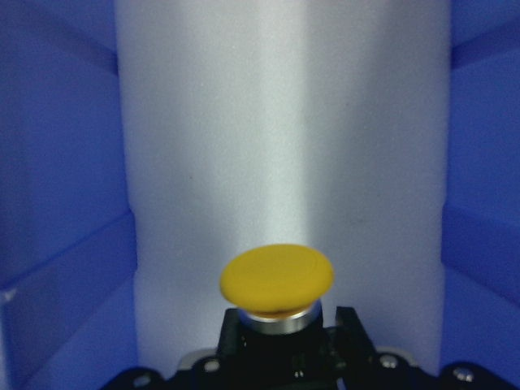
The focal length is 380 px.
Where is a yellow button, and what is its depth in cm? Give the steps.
Pixel: (277, 279)
Edge pixels: (221, 290), (331, 269)
Apparent span = sqrt((331 - 221)^2 + (290 - 269)^2) = 112 px
True span: about 4.3 cm
Depth = focal length * true span / apparent span = 380 * 4.3 / 112 = 14.6 cm
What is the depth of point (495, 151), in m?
0.171
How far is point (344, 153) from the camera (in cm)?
20.7
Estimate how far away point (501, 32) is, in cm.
16.2
